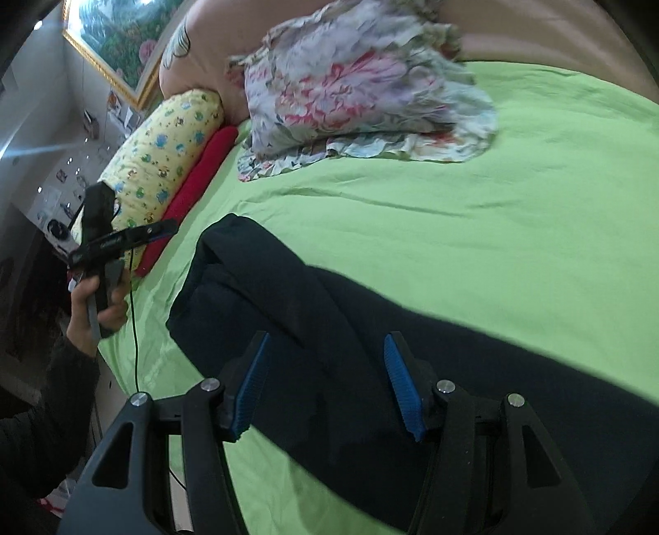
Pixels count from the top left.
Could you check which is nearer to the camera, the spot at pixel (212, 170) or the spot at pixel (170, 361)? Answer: the spot at pixel (170, 361)
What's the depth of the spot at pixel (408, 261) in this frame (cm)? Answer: 22 centimeters
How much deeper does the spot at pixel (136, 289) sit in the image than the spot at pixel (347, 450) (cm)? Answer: 37 centimeters
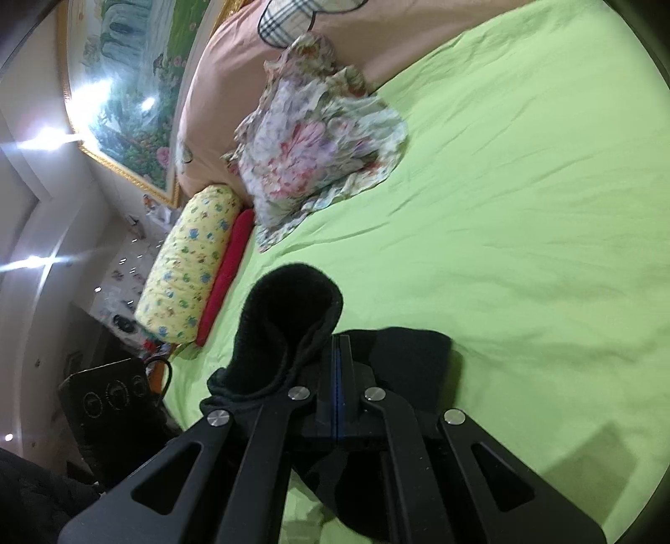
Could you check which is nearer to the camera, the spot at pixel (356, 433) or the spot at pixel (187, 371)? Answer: the spot at pixel (356, 433)
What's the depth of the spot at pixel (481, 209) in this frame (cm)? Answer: 16 centimeters
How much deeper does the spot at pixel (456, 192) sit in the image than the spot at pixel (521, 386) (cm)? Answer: 10 centimeters
